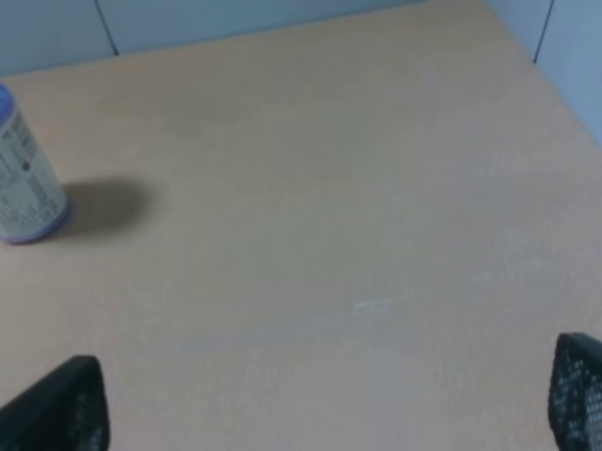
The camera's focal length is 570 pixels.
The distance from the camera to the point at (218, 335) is 41.4 cm.
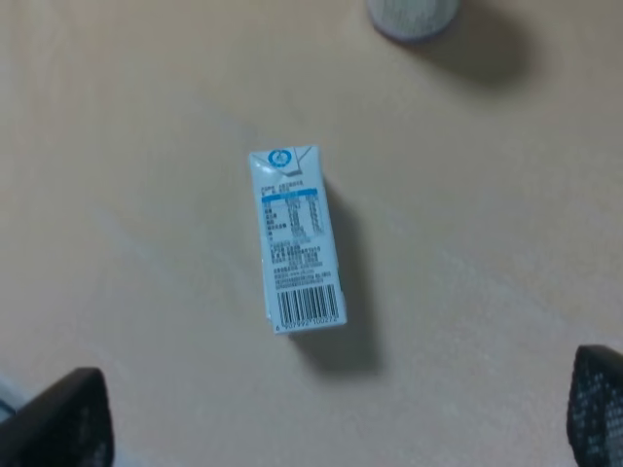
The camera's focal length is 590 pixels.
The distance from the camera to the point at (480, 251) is 40.0 cm.
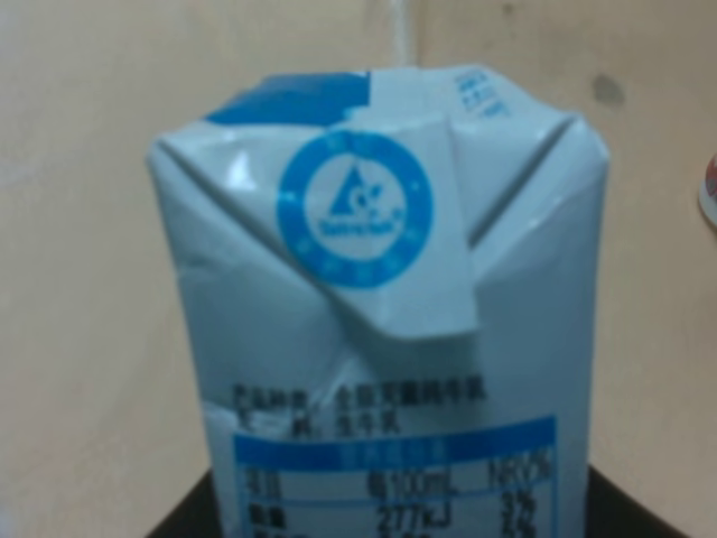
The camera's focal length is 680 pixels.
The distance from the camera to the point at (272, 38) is 44.1 cm.
